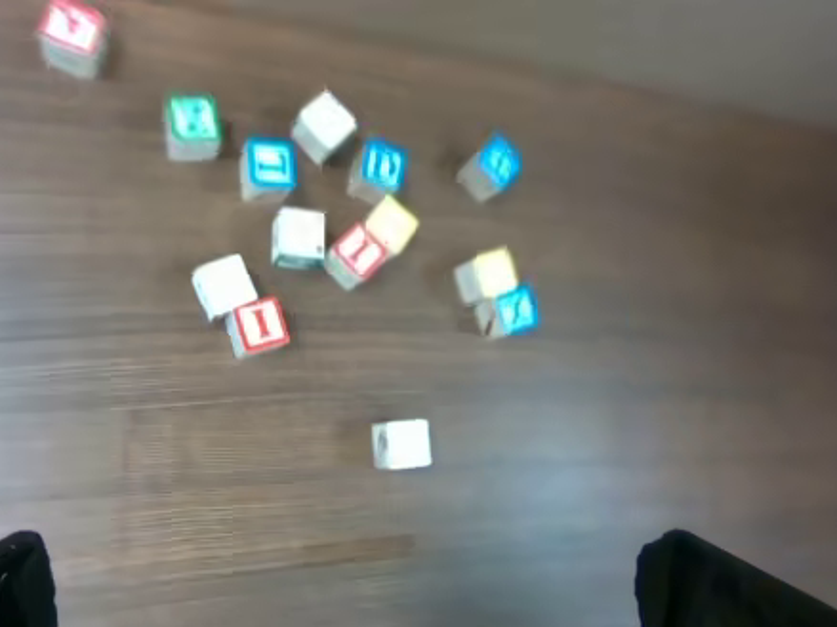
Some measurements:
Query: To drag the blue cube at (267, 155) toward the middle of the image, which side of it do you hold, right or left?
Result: Right.
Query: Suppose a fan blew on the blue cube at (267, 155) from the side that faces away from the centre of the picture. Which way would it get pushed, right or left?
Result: Right.
